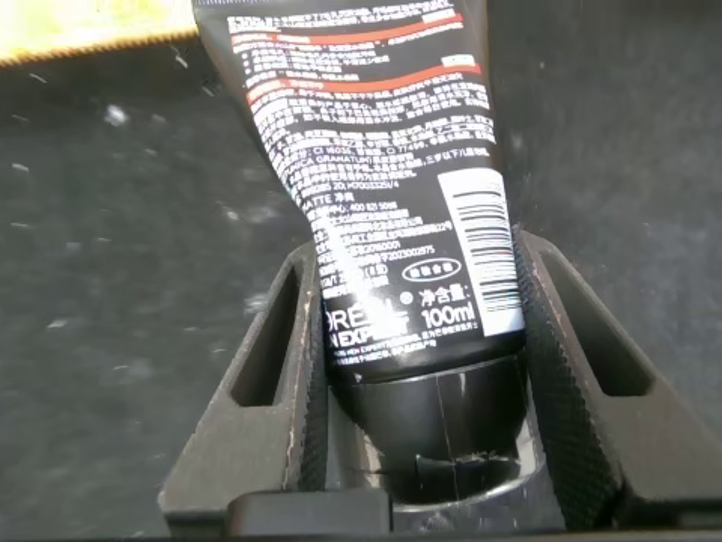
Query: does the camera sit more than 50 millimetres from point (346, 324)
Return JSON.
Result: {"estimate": true}
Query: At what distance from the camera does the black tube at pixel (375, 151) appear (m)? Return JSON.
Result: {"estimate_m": 0.11}
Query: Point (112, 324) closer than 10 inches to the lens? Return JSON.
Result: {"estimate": true}
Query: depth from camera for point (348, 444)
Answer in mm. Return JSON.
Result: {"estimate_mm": 107}
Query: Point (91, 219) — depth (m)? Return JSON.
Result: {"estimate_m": 0.18}
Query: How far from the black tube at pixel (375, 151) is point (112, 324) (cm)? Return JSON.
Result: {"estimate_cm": 13}
